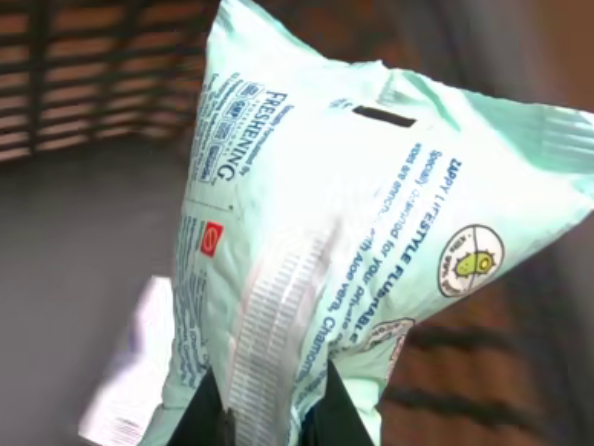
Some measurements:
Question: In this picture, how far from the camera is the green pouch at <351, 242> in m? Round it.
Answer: approximately 0.08 meters

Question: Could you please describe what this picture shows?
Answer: A dark gripper is holding a crumpled pale mint-green packet of flushable wipes above what looks like a dark basket with slatted sides, with a blurry white item behind it.

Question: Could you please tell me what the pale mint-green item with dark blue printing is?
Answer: It is a soft plastic packet of Zappy Lifestyle flushable wipes.

